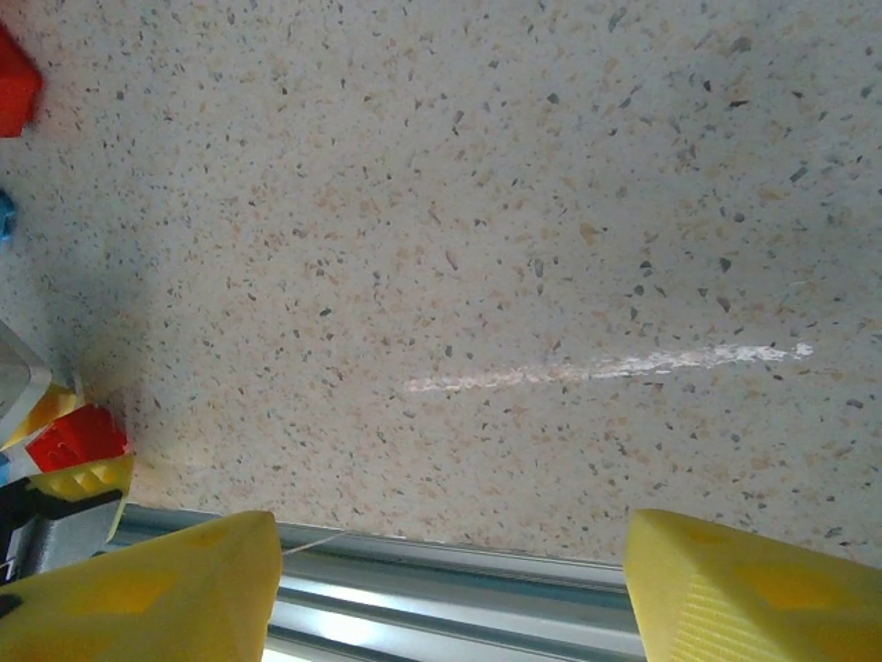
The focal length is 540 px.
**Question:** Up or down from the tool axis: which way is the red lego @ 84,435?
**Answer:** It's down in the gripper's frame.

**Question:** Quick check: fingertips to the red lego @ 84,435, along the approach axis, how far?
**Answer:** Around 15.1 centimeters forward.

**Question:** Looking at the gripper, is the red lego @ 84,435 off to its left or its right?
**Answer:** Looks like left.

